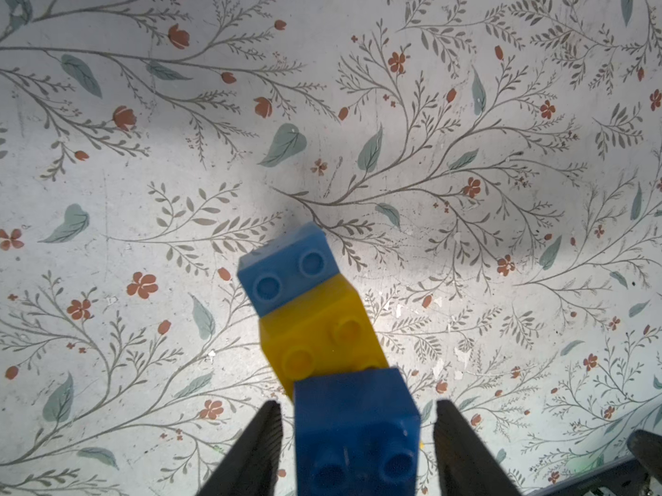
Query: I need to know whether the blue square studded brick at pixel (x=287, y=266) is less than 10 centimeters from the hand's fingertips.
(A) No
(B) Yes
Result: (B)
